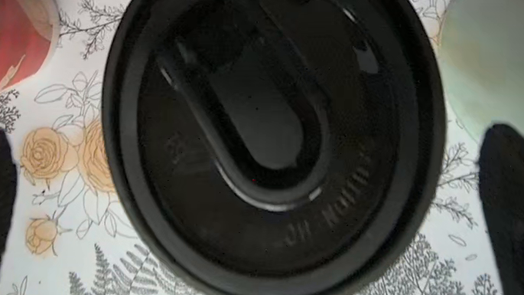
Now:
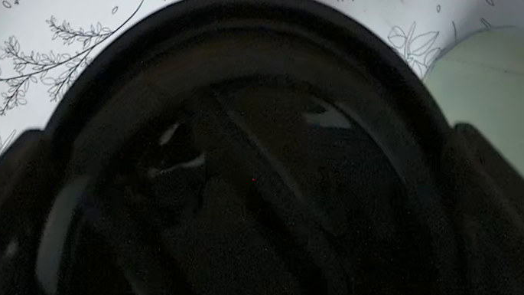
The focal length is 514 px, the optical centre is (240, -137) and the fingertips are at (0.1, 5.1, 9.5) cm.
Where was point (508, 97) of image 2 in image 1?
[505, 14]
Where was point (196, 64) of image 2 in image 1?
out of view
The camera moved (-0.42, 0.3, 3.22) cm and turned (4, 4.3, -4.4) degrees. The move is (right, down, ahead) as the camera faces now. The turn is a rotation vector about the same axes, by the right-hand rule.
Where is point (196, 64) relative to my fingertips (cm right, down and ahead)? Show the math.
Match in image 1: out of view, so can't triangulate
Depth by eye ≈ 9.1 cm
Right of the camera ≈ -0.8 cm
Down from the camera ≈ 3.3 cm
Offset = (right, down, depth) − fingertips = (-0.8, 3.3, 9.1) − (0.1, 5.1, 9.5) = (-0.9, -1.8, -0.4) cm
Is that point where the fingertips would close? maybe
